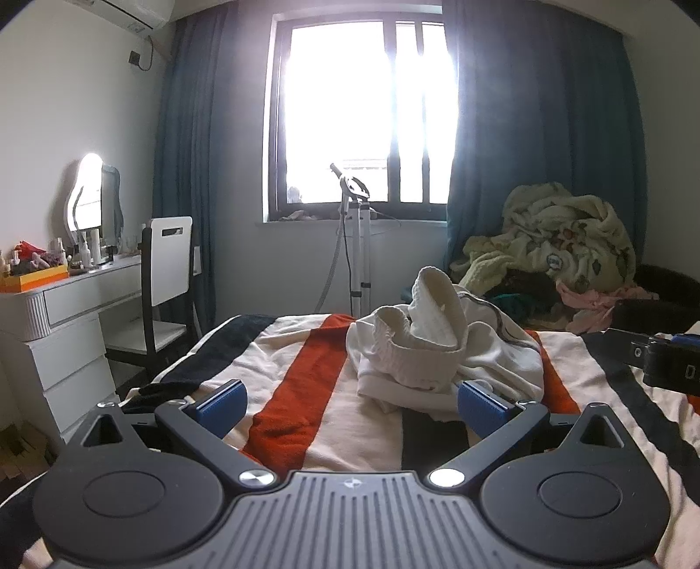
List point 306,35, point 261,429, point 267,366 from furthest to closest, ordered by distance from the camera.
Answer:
point 306,35, point 267,366, point 261,429

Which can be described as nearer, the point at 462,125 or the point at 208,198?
the point at 462,125

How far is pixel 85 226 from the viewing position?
3.949 feet

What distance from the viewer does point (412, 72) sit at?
64.30 inches

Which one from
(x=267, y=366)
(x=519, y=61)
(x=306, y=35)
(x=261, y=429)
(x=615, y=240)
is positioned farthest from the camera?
(x=306, y=35)

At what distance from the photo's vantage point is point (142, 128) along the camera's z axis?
150.3 centimetres

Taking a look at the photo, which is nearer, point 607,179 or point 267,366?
point 267,366

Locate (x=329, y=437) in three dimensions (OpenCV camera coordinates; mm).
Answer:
(-34, 168, 394)

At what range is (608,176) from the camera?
144.4 cm

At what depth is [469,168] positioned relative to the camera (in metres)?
1.536

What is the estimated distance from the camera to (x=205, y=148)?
1693mm

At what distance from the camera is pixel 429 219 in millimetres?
1809

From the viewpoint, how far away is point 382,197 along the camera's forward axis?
1885mm

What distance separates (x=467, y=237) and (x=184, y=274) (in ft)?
4.667

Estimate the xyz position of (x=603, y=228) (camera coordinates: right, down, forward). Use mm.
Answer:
(1114, -349, 1128)

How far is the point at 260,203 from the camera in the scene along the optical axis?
1.834 metres

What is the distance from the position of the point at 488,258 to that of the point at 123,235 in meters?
1.995

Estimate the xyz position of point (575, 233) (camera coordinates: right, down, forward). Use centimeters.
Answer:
(103.1, -34.2, 125.8)

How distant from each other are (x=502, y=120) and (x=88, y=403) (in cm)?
238.7

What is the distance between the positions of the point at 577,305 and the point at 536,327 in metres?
0.219

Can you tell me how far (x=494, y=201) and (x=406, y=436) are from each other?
154.2 centimetres

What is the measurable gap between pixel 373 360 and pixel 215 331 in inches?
14.26
